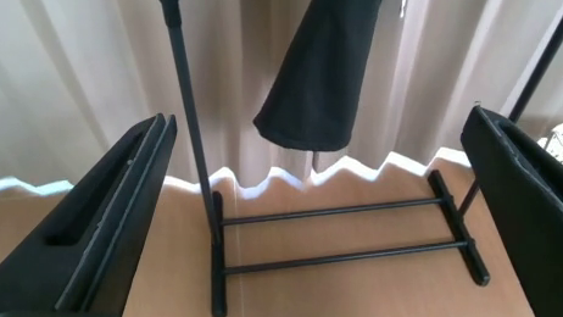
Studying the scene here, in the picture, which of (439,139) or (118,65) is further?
(439,139)

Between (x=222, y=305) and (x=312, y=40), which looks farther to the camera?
(x=222, y=305)

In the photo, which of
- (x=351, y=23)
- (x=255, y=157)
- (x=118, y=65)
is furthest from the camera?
(x=255, y=157)

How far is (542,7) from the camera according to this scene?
102.2 cm

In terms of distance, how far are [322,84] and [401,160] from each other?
999 mm

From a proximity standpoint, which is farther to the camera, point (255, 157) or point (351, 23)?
point (255, 157)

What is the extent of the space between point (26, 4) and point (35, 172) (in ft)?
2.093

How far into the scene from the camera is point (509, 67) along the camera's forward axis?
3.846ft

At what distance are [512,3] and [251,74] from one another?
73.3 centimetres

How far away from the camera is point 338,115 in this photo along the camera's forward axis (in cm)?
59.6

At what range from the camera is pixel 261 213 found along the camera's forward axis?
1338 mm

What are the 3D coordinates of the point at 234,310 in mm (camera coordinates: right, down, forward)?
(-131, 423, 1126)

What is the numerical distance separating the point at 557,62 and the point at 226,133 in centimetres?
103.7

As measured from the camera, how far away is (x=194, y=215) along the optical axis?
1343 mm

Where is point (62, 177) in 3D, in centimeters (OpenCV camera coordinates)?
(-73.6, 6.2, 134.5)

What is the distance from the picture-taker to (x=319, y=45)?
1.667 feet

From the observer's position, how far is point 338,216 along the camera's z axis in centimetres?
132.9

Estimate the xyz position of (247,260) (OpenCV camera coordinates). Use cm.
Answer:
(-10.2, 30.9, 122.4)

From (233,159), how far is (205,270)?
36.3cm

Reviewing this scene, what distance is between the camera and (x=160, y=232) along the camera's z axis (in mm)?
1300

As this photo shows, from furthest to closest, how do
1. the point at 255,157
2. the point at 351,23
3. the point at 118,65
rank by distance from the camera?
the point at 255,157, the point at 118,65, the point at 351,23

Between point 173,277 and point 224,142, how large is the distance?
1.445 ft

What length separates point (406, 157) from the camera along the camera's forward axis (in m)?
1.457
